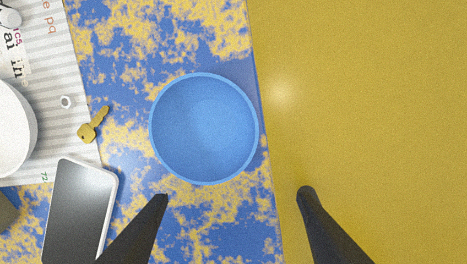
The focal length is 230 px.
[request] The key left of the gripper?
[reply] Yes.
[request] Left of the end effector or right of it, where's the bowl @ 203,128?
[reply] Left.
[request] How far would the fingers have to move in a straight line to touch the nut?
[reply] About 0.22 m.
